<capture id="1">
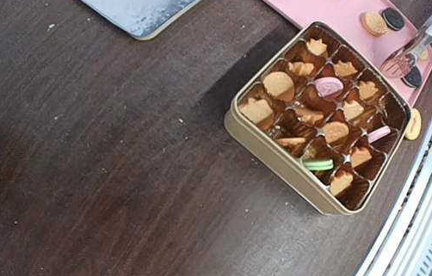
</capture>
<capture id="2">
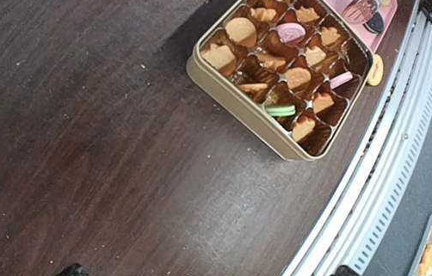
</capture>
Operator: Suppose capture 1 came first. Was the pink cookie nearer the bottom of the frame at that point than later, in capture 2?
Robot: yes
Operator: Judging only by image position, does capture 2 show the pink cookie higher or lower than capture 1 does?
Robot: higher
